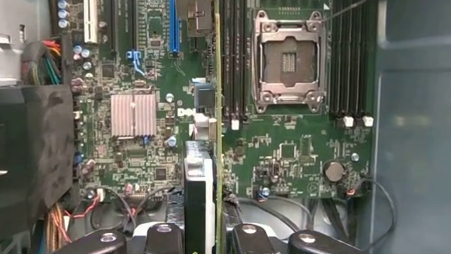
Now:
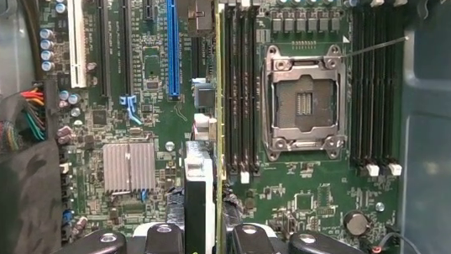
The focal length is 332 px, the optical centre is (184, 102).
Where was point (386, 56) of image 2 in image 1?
[362, 22]
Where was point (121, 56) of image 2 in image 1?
[128, 17]
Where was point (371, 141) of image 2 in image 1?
[348, 97]
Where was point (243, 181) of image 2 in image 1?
[233, 127]
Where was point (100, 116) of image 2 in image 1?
[108, 69]
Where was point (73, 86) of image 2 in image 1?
[86, 40]
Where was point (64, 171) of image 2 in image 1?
[76, 117]
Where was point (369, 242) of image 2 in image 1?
[345, 188]
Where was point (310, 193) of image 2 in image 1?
[293, 143]
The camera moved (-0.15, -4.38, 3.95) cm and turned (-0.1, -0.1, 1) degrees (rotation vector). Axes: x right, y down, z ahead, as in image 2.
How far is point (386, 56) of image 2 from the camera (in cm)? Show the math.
Match in image 1: (362, 22)
Lens distortion: small
Corrected for the turn = (362, 22) rotated by (0.1, 0.1, -1) degrees = (361, 18)
Disparity in y = 18 - 56 = -38 px
Pixels from centre = 18 - 102 = -84 px
Depth = (focal length * move down - pixels from centre * move ahead) / disparity = (332 * (-4.38) - (-84) * 3.95) / (-38) = (-1454.16 - (-331.8)) / (-38) = -1122.36 / (-38) = 29.5 cm
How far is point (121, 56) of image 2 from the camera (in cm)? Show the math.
Match in image 1: (128, 17)
Lens distortion: small
Corrected for the turn = (128, 17) rotated by (0.1, 0.1, -1) degrees = (127, 17)
Disparity in y = 17 - 56 = -39 px
Pixels from centre = 17 - 102 = -85 px
Depth = (focal length * move down - pixels from centre * move ahead) / disparity = (332 * (-4.38) - (-85) * 3.95) / (-39) = (-1454.16 - (-335.75)) / (-39) = -1118.41 / (-39) = 28.7 cm
